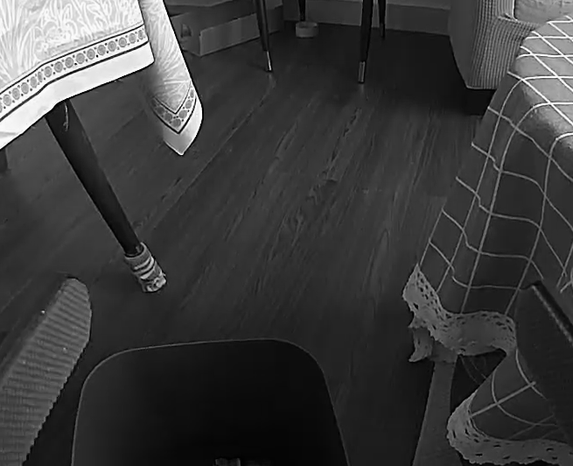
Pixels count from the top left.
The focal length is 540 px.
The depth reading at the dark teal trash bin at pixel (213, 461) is 631 mm.
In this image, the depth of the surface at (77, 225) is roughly 1076 mm.
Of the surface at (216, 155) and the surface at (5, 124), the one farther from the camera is the surface at (216, 155).
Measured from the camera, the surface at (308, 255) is 992 mm away.
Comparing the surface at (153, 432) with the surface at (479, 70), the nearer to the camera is the surface at (153, 432).
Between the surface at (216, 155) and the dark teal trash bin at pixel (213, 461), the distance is 790 mm.
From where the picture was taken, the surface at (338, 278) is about 943 mm away.
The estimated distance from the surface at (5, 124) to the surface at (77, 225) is 624 mm.
